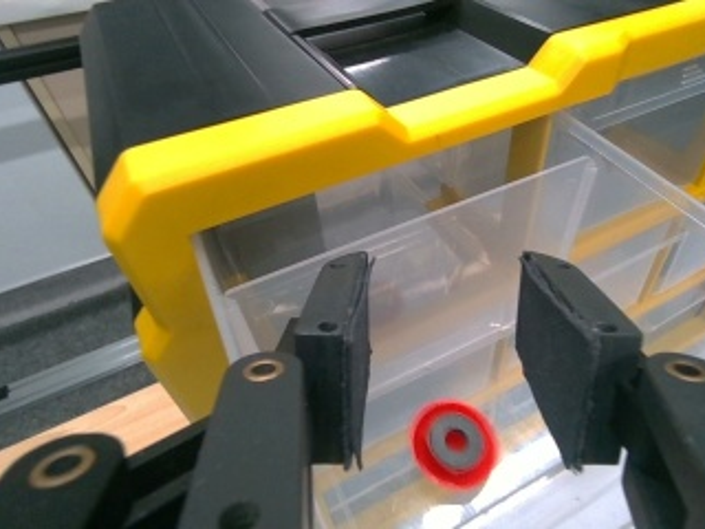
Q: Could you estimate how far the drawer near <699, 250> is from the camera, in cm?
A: The camera is 11.7 cm from the drawer near <699, 250>.
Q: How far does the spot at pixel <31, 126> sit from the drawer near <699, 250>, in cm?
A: It's about 136.9 cm.
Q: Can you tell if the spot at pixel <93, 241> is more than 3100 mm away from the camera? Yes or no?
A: No
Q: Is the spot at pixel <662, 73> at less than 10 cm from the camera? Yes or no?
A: No
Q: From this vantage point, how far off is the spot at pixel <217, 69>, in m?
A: The camera is 0.146 m from the spot at pixel <217, 69>.
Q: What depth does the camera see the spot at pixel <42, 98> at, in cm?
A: About 115.1 cm from the camera.
